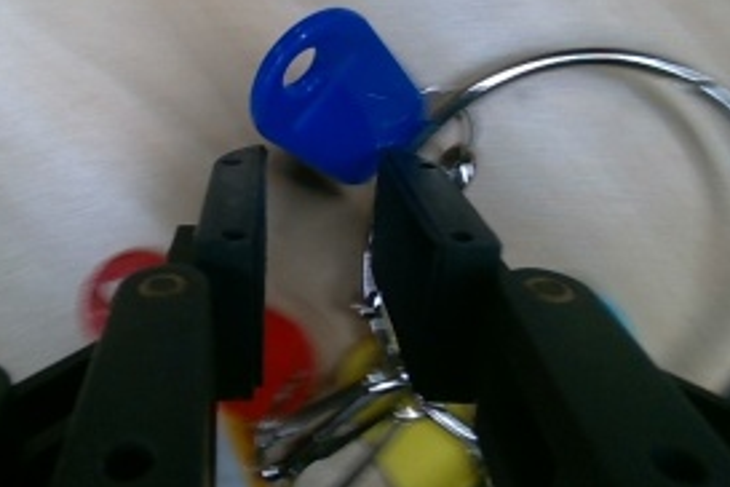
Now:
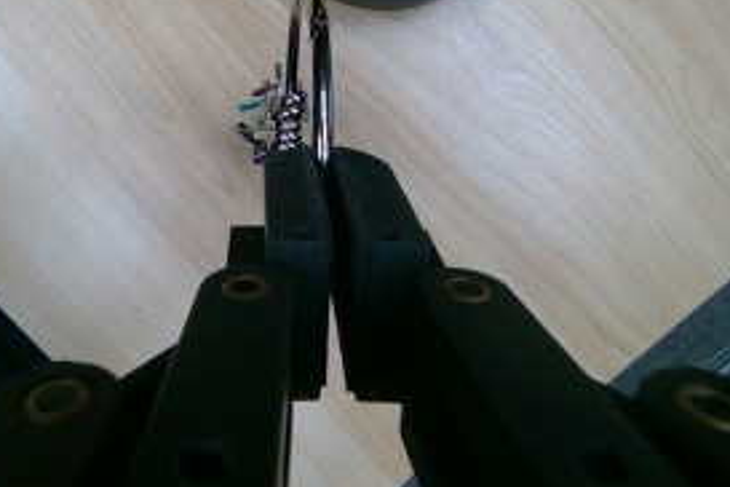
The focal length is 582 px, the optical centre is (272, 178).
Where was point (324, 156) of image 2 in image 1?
on the gripper
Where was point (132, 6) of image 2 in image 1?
out of view
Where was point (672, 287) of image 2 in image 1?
out of view
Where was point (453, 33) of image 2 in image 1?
out of view
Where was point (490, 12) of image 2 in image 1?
out of view
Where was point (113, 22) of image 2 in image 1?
out of view
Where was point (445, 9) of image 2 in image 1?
out of view
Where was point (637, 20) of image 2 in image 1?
out of view
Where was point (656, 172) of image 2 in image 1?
out of view
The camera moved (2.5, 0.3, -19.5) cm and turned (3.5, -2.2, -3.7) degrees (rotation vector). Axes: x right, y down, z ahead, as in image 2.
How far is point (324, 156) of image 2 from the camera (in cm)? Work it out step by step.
Same point in image 1: it moves with the camera, so can't triangulate
Depth by eye ≈ 12.0 cm
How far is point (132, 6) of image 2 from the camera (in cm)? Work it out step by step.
Same point in image 1: out of view, so can't triangulate
Depth by eye ≈ 29.1 cm
